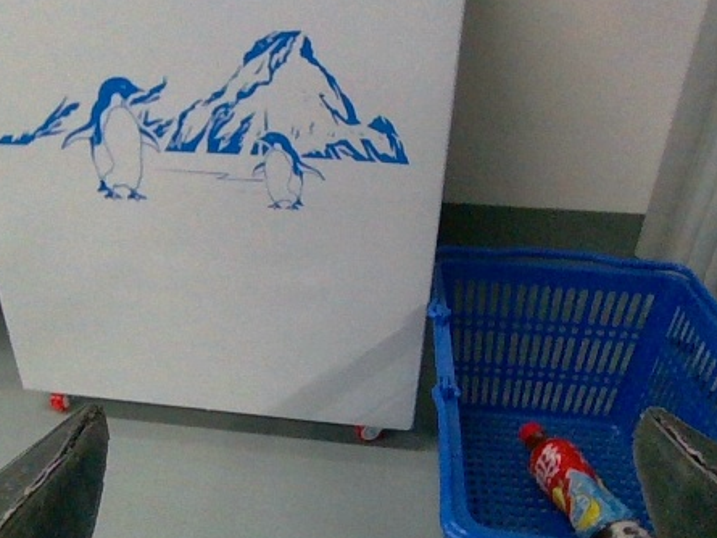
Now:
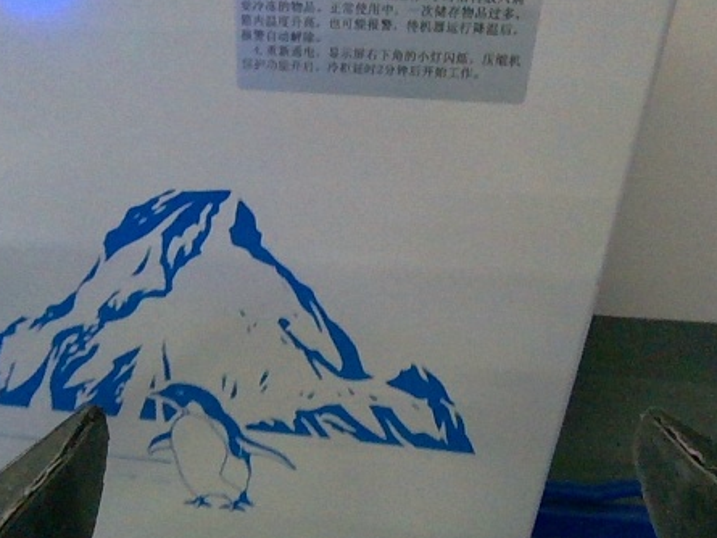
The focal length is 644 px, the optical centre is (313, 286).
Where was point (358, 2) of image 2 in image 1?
moved
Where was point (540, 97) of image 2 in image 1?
moved
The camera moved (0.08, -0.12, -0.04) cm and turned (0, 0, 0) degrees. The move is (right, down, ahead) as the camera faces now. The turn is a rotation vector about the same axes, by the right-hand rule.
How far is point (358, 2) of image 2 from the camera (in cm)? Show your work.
In image 1: it moved, so can't triangulate
Depth by eye ≈ 21.0 cm
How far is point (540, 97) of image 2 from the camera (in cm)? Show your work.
In image 1: it moved, so can't triangulate
Depth by eye ≈ 21.8 cm
